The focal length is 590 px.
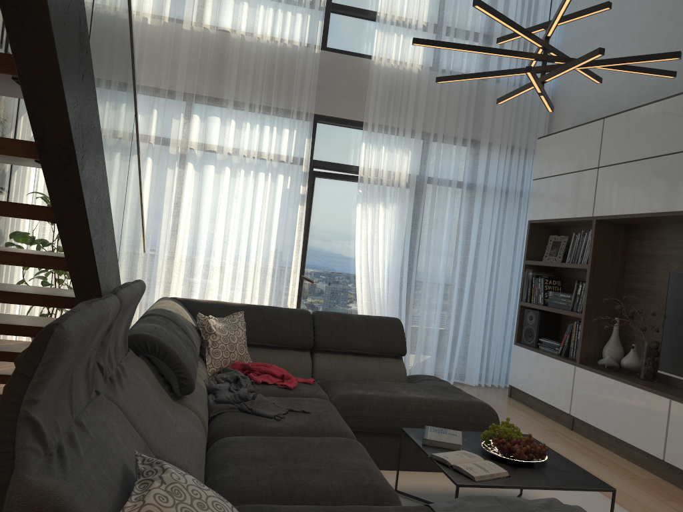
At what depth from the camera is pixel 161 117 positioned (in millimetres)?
5208

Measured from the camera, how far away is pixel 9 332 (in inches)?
103

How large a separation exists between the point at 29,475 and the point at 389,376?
118 inches

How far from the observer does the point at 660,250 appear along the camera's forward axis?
436 centimetres

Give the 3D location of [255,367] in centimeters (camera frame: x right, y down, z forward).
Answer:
(-50, 64, 340)

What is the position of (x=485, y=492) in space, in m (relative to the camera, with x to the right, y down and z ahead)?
(0.76, 1.25, 3.11)

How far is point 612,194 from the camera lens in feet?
14.6

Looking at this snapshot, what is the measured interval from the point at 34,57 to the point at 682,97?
3.91m

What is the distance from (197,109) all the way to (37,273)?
1.97m

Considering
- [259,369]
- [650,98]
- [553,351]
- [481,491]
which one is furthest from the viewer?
[553,351]

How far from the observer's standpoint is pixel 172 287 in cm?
532

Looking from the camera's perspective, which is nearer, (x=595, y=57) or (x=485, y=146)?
(x=595, y=57)

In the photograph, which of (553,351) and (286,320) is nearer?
(286,320)

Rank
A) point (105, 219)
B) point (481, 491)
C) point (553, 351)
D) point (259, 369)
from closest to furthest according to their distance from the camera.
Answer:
point (105, 219), point (481, 491), point (259, 369), point (553, 351)

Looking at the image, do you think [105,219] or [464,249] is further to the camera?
[464,249]

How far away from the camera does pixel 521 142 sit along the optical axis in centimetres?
599

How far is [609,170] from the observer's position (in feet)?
14.8

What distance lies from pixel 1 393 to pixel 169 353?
1.60 meters

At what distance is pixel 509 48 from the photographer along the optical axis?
19.3 feet

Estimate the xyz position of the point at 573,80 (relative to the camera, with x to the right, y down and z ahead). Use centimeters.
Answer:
(226, -171, 576)

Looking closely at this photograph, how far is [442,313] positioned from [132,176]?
3.71 metres

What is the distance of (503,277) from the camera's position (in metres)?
5.95

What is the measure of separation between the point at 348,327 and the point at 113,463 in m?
2.67
